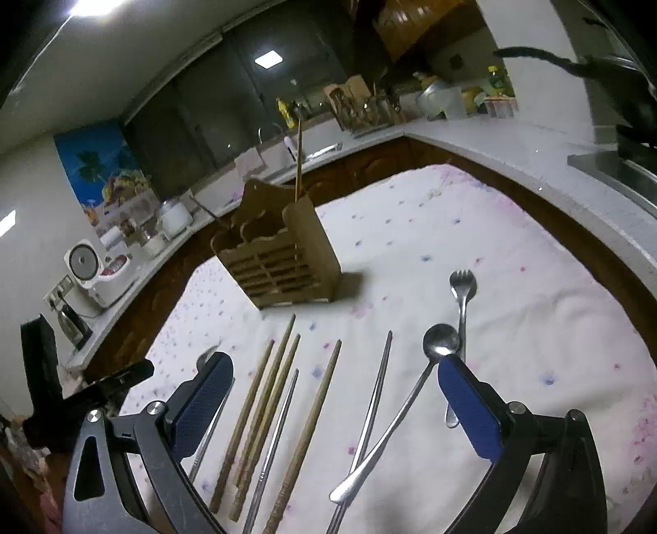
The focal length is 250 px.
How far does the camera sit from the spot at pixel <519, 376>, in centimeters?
15.4 cm
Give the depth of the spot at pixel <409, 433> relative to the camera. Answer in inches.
6.6 in
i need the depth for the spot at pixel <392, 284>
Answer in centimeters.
31.4 cm
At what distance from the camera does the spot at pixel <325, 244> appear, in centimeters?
34.4 cm
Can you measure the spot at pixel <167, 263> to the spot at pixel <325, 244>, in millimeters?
1296 mm
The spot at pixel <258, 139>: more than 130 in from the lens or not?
no
